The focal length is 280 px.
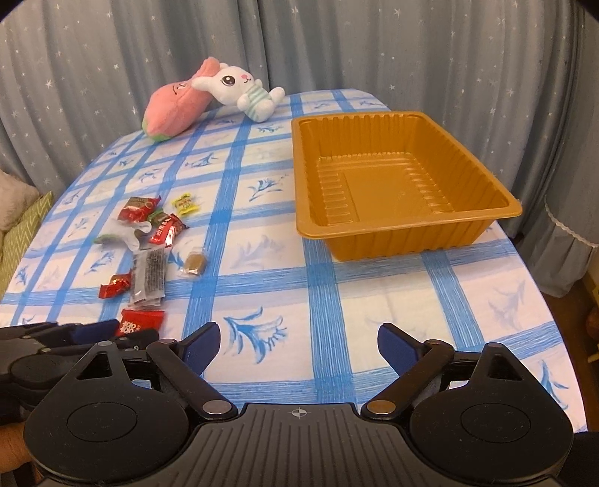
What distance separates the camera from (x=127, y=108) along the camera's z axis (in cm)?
69.9

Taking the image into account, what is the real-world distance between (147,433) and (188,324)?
8.37 inches

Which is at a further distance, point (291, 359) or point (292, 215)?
point (292, 215)

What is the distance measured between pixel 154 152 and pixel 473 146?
43.55 inches

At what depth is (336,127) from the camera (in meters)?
0.389

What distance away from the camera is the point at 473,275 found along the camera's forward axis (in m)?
0.237

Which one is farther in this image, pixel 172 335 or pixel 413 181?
pixel 413 181

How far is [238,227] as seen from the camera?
1.075 ft

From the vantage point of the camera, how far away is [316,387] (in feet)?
0.632

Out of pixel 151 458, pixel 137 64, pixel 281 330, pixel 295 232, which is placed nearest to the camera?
pixel 151 458

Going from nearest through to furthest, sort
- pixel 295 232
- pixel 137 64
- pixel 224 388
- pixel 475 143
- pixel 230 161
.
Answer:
pixel 224 388
pixel 295 232
pixel 230 161
pixel 137 64
pixel 475 143

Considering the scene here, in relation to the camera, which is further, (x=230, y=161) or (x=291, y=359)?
(x=230, y=161)

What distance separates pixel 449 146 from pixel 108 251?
0.485m

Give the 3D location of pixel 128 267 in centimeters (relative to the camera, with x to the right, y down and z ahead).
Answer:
(-21.4, 1.0, 30.5)

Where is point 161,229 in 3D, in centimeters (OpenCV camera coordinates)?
(-17.0, -3.7, 31.8)

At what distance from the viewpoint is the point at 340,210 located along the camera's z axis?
12.79 inches

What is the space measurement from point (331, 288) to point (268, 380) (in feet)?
0.326

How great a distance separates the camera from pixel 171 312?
25.3 centimetres

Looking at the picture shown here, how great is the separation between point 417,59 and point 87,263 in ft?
3.172

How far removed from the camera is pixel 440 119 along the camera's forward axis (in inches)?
34.06

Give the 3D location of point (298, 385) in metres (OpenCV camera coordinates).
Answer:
(0.000, 0.094, 0.195)

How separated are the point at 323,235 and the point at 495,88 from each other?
1033mm

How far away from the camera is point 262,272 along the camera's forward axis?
276 millimetres
